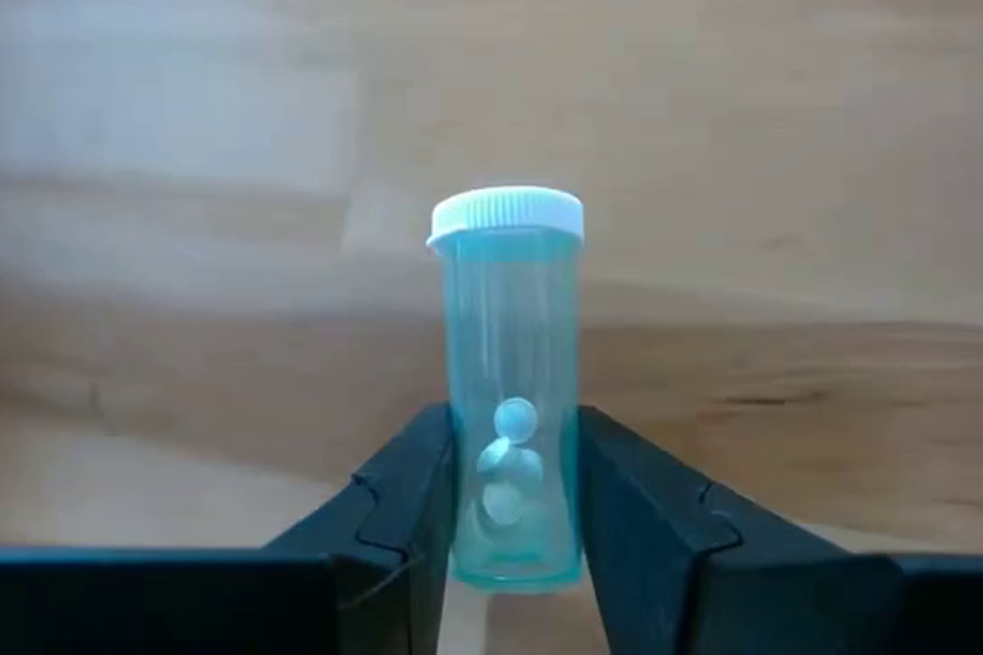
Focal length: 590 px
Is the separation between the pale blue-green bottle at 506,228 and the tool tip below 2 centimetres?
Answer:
no
